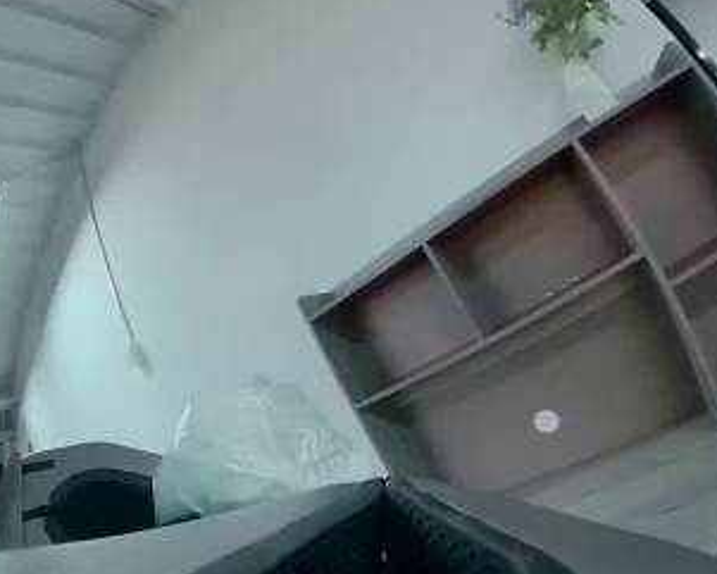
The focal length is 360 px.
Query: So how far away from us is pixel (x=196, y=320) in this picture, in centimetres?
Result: 121.4cm
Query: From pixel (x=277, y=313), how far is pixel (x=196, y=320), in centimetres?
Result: 39.5cm
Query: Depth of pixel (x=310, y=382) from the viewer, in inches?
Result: 38.0in
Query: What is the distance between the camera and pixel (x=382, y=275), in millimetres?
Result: 718mm
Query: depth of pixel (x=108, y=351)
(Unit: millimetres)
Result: 1630mm
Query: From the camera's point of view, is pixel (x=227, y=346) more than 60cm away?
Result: Yes
